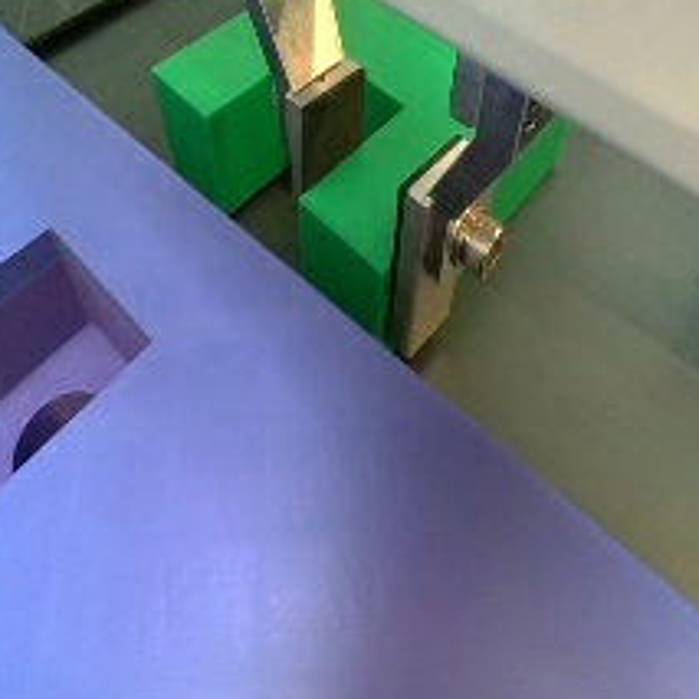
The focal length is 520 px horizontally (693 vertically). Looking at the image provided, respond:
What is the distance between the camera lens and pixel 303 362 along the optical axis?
0.259 ft

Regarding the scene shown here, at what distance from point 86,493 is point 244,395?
24mm

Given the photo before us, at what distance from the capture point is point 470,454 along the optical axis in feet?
0.230

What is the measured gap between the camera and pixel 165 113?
6.70 inches

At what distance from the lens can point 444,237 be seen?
121 mm

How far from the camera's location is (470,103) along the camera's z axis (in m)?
0.130

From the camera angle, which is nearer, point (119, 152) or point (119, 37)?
point (119, 152)

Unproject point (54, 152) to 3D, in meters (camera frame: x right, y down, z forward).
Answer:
(-0.063, -0.032, 0.109)

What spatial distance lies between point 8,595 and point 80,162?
2.78 inches

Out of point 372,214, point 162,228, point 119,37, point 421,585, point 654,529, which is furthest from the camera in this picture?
point 119,37

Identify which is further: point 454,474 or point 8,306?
point 8,306

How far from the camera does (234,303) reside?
0.086m

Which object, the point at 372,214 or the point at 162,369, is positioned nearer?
the point at 162,369

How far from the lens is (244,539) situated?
65mm

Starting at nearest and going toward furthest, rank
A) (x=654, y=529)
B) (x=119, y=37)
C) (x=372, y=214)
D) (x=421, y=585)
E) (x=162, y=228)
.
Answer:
(x=421, y=585) → (x=162, y=228) → (x=654, y=529) → (x=372, y=214) → (x=119, y=37)

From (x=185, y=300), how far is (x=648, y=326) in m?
0.134

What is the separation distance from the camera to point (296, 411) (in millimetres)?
74

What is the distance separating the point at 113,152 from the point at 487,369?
103 mm

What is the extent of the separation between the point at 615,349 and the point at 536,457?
0.039 meters

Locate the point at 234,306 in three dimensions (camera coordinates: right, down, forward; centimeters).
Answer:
(-1.9, -0.5, 8.5)

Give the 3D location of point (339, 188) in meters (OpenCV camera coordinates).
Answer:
(-0.003, -0.034, 0.148)

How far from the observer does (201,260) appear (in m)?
0.091

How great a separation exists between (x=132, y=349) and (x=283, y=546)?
0.049 metres
